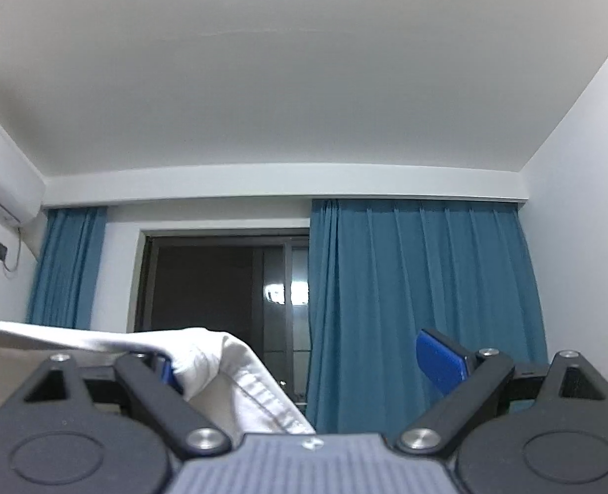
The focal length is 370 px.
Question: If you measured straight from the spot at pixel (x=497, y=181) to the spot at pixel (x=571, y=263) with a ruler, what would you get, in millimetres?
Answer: The spot at pixel (x=497, y=181) and the spot at pixel (x=571, y=263) are 701 mm apart.

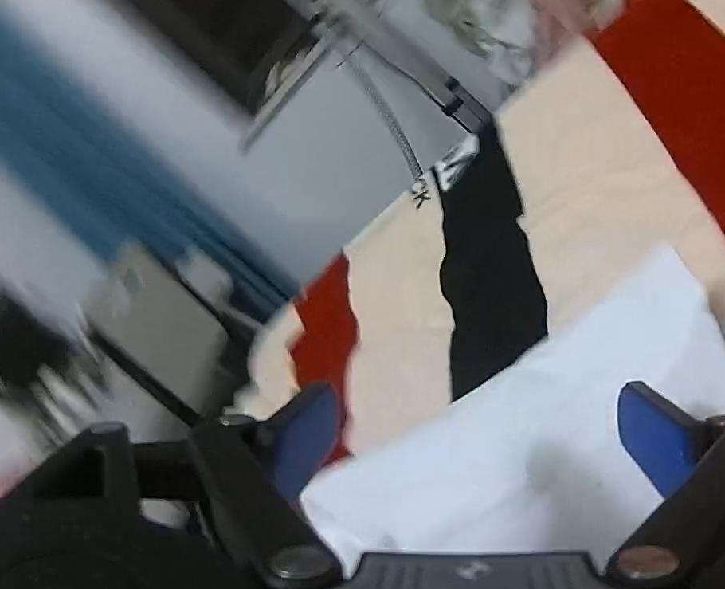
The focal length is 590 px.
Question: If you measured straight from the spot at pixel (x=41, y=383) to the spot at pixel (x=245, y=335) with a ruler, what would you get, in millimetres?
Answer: The spot at pixel (x=41, y=383) and the spot at pixel (x=245, y=335) are 699 mm apart.

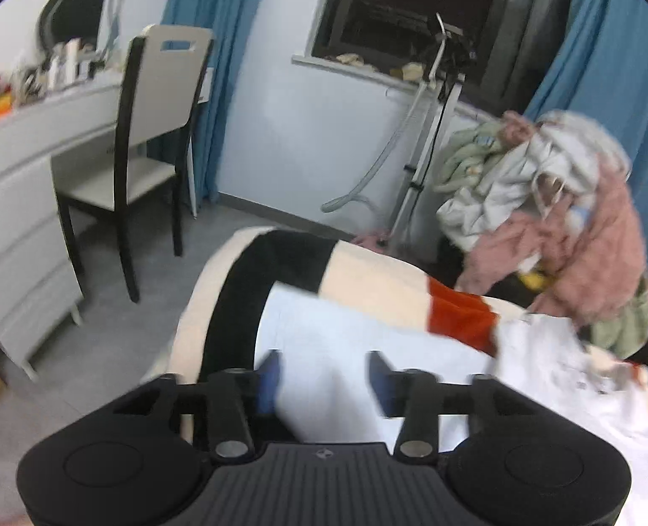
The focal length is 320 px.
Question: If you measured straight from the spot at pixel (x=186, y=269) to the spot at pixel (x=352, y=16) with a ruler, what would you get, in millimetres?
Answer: The spot at pixel (x=186, y=269) and the spot at pixel (x=352, y=16) are 1375 mm apart.

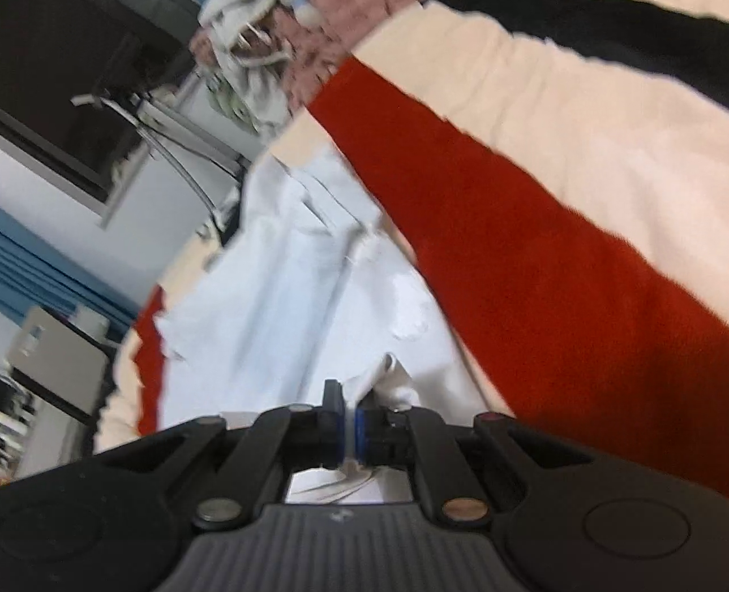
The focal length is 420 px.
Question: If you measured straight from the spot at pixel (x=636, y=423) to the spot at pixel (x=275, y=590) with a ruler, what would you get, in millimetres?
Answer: The spot at pixel (x=636, y=423) and the spot at pixel (x=275, y=590) are 134 mm apart.

